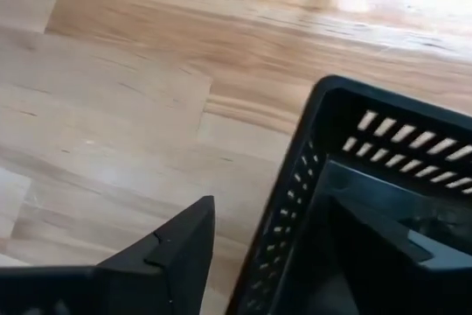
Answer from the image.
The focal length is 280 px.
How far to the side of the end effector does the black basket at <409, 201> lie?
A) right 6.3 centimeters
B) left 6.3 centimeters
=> A) right 6.3 centimeters
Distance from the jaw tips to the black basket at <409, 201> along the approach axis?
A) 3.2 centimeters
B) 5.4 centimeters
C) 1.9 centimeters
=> C) 1.9 centimeters
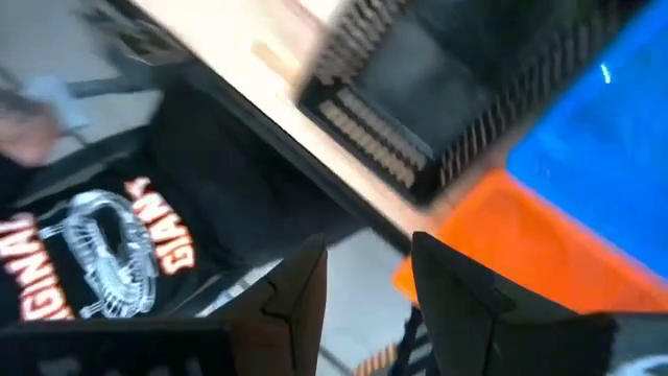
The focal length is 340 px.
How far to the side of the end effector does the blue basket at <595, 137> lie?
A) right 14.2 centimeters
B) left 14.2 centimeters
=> A) right 14.2 centimeters
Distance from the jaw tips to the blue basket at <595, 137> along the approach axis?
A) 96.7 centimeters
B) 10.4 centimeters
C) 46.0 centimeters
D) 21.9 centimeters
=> B) 10.4 centimeters
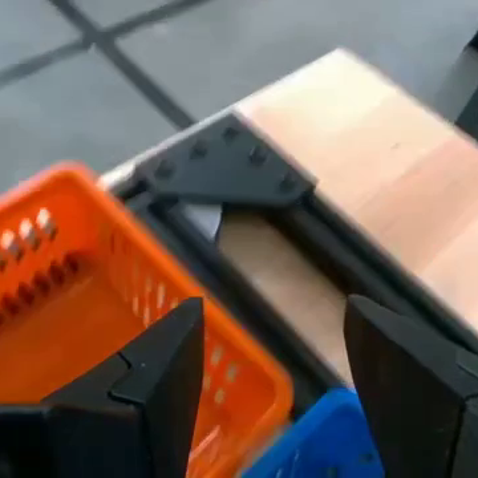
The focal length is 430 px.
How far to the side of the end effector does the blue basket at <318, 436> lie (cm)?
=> right 1.2 centimeters
